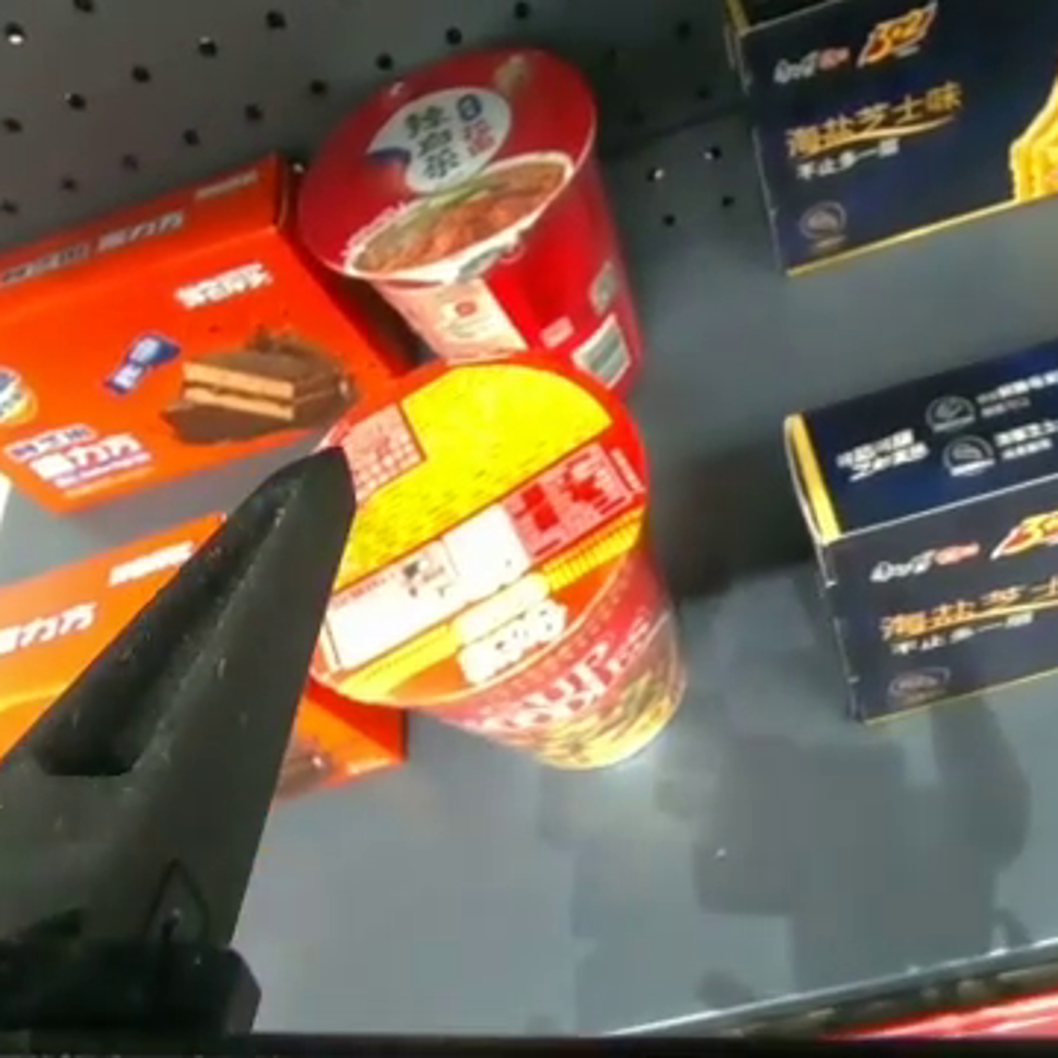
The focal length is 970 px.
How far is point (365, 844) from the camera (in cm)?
31.2
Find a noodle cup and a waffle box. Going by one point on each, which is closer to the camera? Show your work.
Noodle cup: at (451, 207), depth ≈ 29.1 cm
Waffle box: at (136, 351), depth ≈ 35.7 cm
Compare the depths: 29.1 < 35.7
Answer: noodle cup
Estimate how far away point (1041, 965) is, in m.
0.249
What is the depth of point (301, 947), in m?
0.301
